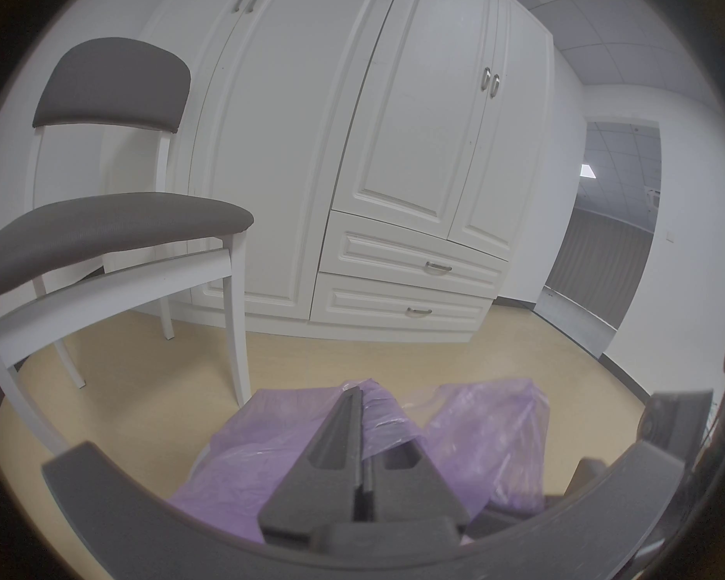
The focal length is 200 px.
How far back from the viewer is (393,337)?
0.794 meters

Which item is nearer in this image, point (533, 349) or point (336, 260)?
point (336, 260)

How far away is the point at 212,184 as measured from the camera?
1.348 ft

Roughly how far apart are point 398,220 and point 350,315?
34.8cm

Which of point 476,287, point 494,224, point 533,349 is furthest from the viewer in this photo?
point 533,349

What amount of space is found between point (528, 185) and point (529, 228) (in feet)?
3.667

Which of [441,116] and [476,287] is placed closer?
[441,116]

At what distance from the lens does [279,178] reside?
1.485 ft

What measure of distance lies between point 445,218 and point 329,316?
505 mm

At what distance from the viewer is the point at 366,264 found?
617mm

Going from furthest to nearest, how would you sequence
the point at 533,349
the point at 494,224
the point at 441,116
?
the point at 533,349 → the point at 494,224 → the point at 441,116

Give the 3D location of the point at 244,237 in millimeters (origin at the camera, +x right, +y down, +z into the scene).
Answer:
(-168, -74, 256)

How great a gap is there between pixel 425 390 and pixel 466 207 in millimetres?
630

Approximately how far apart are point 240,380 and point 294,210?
42.8 centimetres

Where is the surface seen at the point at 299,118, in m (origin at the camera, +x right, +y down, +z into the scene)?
(-0.157, -0.428, 0.395)

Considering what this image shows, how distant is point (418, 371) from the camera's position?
2.252 feet

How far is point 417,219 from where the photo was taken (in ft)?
1.936

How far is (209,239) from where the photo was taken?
47.2 cm

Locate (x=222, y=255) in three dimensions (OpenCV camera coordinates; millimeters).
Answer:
(-189, -46, 235)

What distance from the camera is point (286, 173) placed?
451 mm

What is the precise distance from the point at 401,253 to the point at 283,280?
37.3cm

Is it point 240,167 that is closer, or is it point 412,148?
point 240,167

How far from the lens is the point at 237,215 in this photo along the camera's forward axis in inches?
8.69
